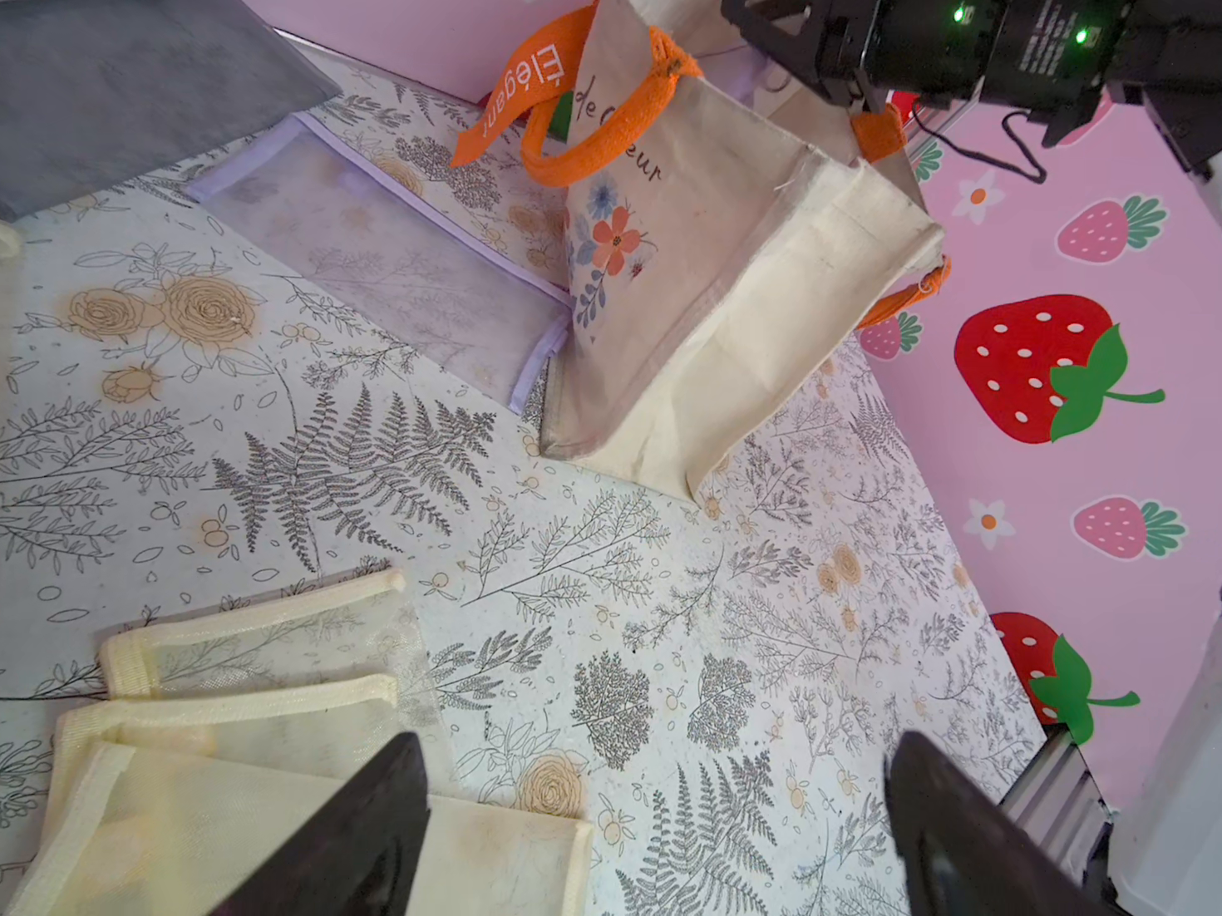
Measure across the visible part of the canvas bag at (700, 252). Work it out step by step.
Physical size ≈ 28.2 cm
Endpoints: (523, 46), (807, 376)
Size in the image = sqrt((807 - 523)^2 + (376 - 46)^2) = 435 px
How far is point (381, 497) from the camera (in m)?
0.322
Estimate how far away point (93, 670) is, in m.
0.230
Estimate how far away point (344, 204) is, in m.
0.395
